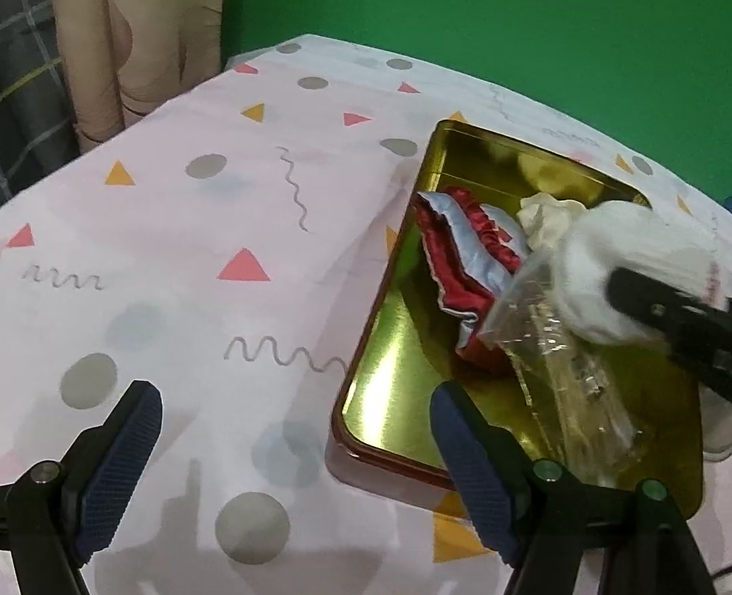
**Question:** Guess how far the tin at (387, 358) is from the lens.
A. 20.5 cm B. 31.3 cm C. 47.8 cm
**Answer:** A.

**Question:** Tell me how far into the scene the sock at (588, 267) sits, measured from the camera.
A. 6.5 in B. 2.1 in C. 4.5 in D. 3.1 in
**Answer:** A.

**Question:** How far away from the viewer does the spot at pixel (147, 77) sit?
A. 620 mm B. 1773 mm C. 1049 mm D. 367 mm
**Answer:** D.

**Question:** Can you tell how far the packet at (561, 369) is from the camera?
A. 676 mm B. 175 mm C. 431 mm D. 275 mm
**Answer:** B.

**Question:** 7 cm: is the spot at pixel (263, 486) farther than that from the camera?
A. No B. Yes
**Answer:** B.

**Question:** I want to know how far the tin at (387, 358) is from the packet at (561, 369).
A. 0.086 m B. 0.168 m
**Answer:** A.

